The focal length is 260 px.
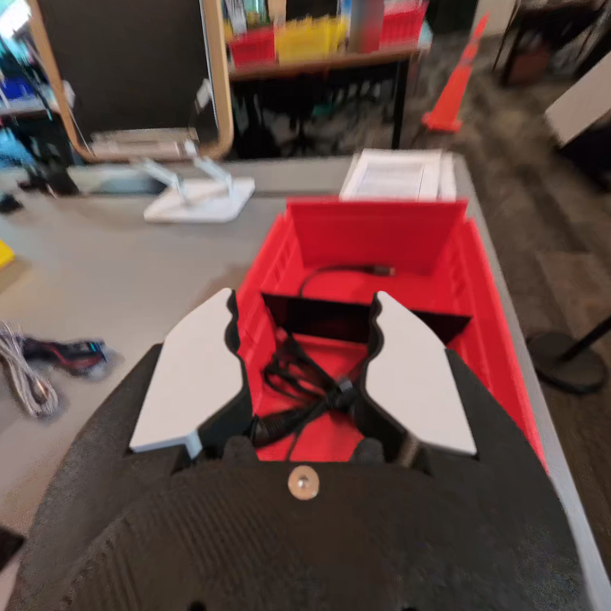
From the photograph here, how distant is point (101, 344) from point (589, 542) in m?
0.512

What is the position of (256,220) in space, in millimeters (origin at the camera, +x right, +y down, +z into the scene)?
(-97, -168, 508)

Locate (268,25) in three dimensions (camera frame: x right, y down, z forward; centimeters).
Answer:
(-27.4, -204.8, 187.8)

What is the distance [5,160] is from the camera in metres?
3.403

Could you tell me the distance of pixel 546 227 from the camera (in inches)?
56.92

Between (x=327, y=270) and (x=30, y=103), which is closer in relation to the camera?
(x=327, y=270)

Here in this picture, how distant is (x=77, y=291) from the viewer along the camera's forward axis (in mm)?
434

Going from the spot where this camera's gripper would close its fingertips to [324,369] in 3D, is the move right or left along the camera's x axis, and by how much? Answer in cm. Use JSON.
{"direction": "right", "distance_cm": 2.2}

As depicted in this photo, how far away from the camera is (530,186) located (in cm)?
171.1

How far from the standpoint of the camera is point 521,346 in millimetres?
279

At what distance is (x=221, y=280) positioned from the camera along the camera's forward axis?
40.8cm

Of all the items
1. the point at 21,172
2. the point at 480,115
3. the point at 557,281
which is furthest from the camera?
the point at 480,115

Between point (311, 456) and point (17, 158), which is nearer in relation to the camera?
point (311, 456)

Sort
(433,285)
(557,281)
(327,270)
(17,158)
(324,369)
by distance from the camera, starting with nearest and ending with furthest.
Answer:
(324,369)
(433,285)
(327,270)
(557,281)
(17,158)

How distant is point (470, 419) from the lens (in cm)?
6.7

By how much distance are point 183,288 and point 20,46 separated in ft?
7.919

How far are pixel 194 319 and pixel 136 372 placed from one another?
0.028 m

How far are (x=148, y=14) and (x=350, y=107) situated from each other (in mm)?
3605

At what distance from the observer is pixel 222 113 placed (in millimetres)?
378

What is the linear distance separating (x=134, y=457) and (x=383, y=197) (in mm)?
543

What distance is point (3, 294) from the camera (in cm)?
45.6

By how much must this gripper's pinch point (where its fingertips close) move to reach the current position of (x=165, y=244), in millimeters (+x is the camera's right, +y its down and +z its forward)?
(-268, -110, 347)

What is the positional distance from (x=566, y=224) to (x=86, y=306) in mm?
2142

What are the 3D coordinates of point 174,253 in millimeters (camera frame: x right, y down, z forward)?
(-241, -96, 471)

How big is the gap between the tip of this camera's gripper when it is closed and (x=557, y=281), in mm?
1591

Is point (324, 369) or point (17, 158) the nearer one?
point (324, 369)

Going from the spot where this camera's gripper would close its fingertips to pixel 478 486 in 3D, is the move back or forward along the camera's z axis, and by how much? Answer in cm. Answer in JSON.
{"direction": "back", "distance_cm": 9.1}
